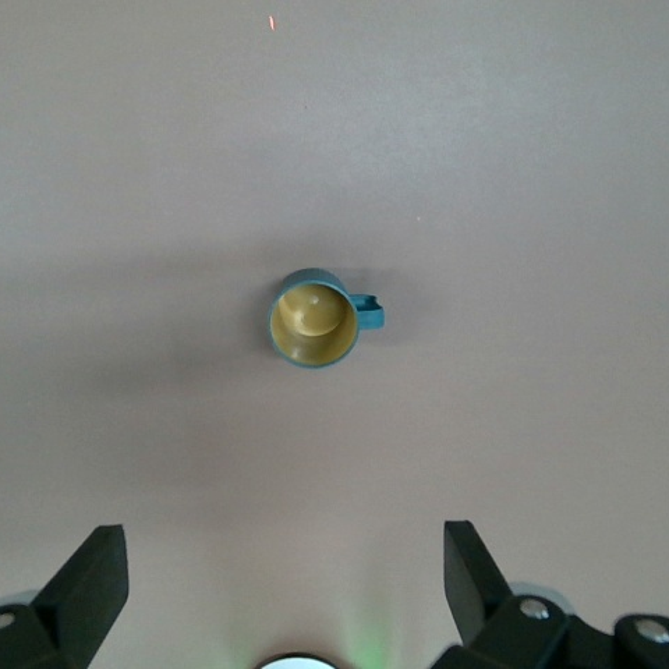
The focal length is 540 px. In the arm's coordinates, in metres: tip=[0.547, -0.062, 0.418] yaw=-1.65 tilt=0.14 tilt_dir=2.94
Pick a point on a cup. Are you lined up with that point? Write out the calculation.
Cup: at (315, 319)
Where the gripper would land: (313, 292)
Offset right in the image ≈ 0.002 m
Offset up in the image ≈ -0.029 m
Image right, in the arm's axes = (cos(yaw), sin(yaw)) = (cos(-1.65), sin(-1.65)) = (-0.079, -0.997)
Image up, in the arm's axes = (-sin(yaw), cos(yaw)) = (0.997, -0.079)
Move = offset right * image right + offset up * image up = 0.002 * (-0.079, -0.997) + (-0.029) * (0.997, -0.079) = (-0.029, 0.000) m
New position = tip + move = (0.547, -0.062) + (-0.029, 0.000) = (0.518, -0.062) m
Distance to move = sqrt((-0.029)^2 + 0.000^2) = 0.029 m
Lined up (within 0.02 m)? 0.029 >= 0.02, so no
